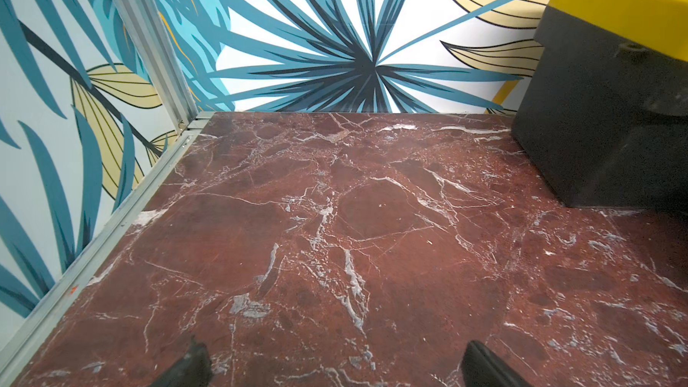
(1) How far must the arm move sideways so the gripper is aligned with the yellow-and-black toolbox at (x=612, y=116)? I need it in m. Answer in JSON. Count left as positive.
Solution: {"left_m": -0.219}
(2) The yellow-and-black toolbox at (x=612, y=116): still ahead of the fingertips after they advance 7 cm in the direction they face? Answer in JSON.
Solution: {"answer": true}
